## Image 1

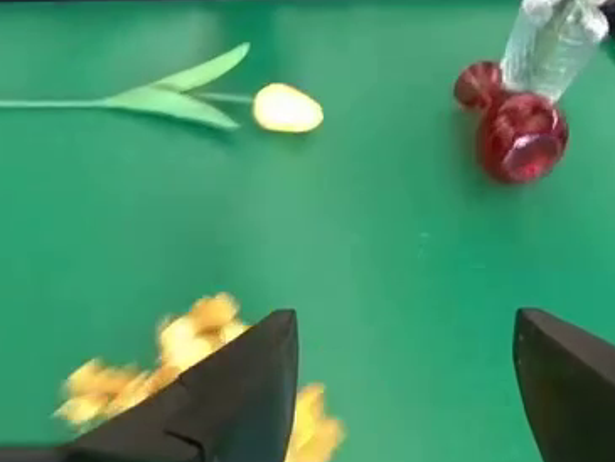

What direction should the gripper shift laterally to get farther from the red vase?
left

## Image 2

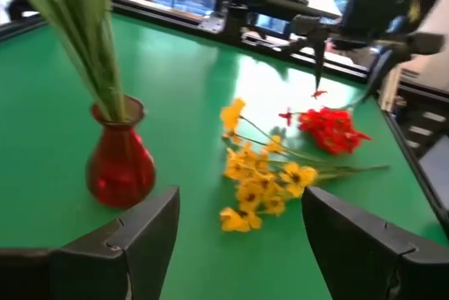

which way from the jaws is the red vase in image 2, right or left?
left

